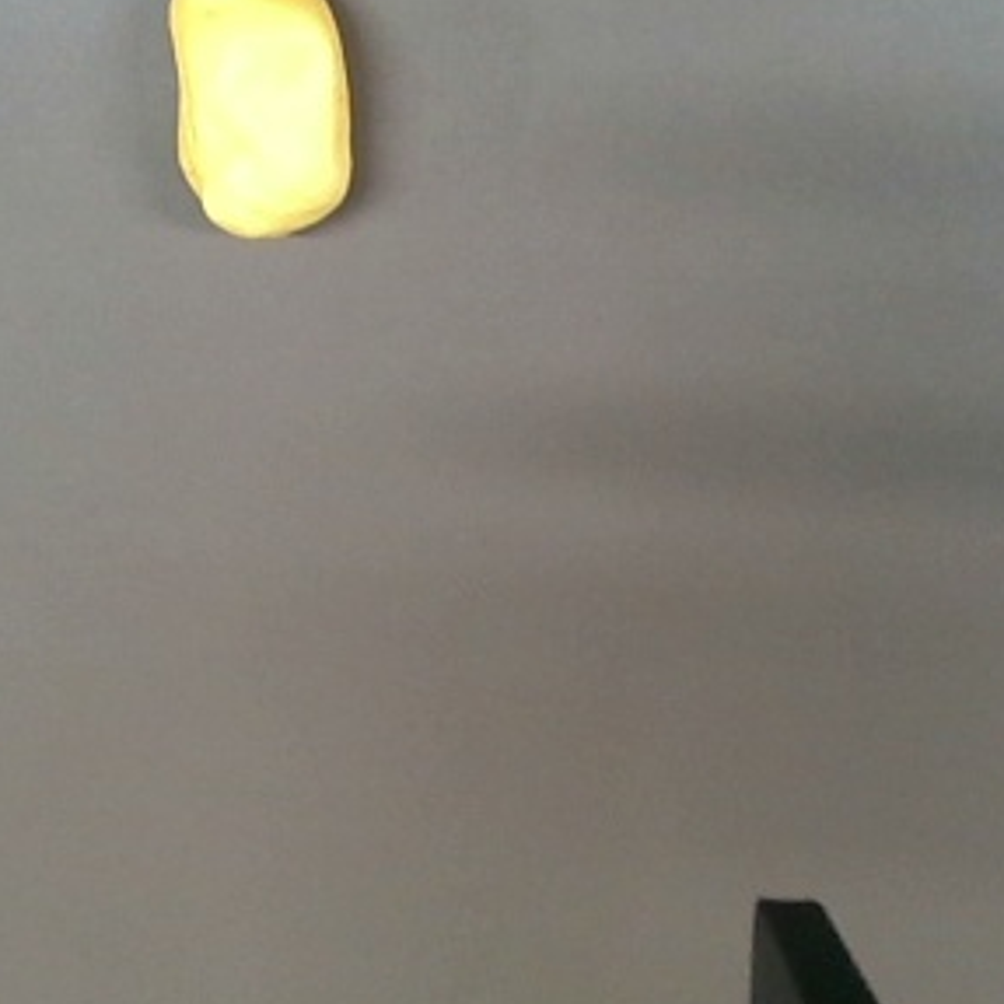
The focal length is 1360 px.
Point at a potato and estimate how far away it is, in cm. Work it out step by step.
Pixel: (260, 96)
Edge pixels: (176, 99), (351, 88)
Apparent size = sqrt((351 - 176)^2 + (99 - 88)^2) = 175 px
Real size ≈ 5.6 cm
Depth = focal length * real size / apparent size = 1360 * 5.6 / 175 = 43.5 cm
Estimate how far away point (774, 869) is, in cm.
57.6
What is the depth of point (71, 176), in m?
0.48
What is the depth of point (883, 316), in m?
0.50
